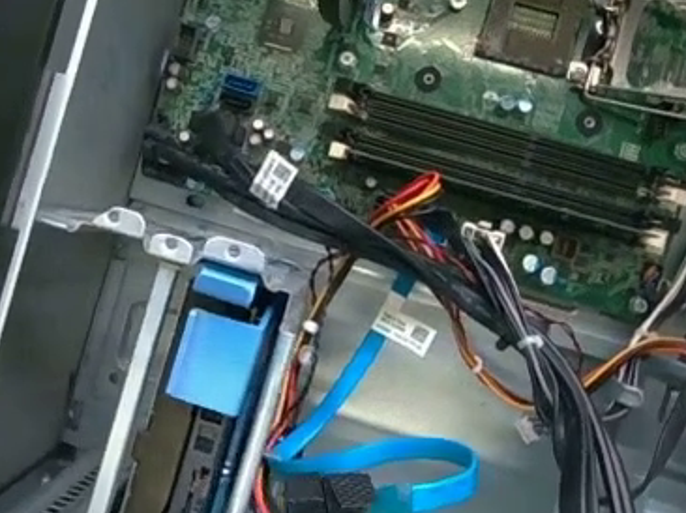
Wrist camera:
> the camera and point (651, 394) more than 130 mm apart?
yes
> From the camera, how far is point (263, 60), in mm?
345 mm
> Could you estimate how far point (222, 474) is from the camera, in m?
0.218 m
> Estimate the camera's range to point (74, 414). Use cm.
36.4 cm
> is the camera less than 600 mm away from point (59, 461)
yes
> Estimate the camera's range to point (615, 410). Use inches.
12.6 in
